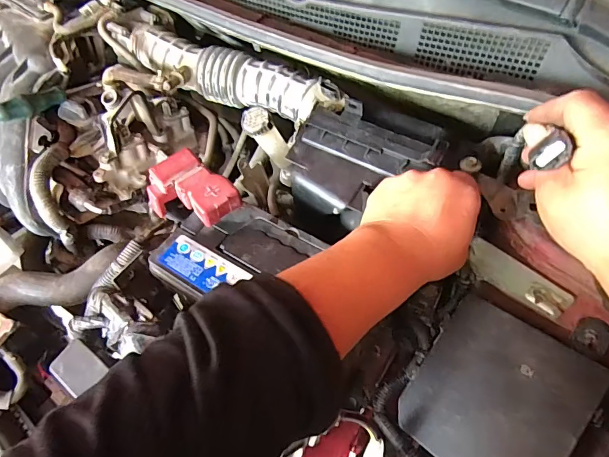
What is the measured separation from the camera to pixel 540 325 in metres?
0.460

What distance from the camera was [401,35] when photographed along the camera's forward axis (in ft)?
1.475

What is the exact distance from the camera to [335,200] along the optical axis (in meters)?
0.461

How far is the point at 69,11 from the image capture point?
0.662 meters

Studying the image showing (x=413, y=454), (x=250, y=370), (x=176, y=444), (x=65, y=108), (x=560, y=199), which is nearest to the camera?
(x=176, y=444)

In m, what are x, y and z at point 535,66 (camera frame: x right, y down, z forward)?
(0.230, -0.163, 0.420)

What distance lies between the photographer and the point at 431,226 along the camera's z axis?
35.5cm

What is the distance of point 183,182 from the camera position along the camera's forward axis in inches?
17.70

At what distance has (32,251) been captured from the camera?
2.503 feet

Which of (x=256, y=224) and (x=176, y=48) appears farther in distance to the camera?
(x=176, y=48)

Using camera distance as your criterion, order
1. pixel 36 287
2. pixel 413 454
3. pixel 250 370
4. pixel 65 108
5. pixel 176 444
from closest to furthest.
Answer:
pixel 176 444 → pixel 250 370 → pixel 413 454 → pixel 36 287 → pixel 65 108

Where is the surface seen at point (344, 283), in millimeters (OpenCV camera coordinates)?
(28, 39, 301)

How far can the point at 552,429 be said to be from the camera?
400 mm

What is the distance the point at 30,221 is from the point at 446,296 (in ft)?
1.862

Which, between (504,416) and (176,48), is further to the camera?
(176,48)

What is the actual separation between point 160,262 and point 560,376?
0.414 metres

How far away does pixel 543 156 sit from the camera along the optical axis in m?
0.317

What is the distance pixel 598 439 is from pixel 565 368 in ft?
0.220

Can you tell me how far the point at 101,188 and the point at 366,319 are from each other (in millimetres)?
509

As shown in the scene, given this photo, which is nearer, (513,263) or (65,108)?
(513,263)

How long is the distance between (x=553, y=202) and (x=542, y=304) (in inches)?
6.65

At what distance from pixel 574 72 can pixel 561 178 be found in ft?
0.537

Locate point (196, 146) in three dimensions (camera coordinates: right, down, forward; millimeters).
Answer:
(-185, -142, 699)
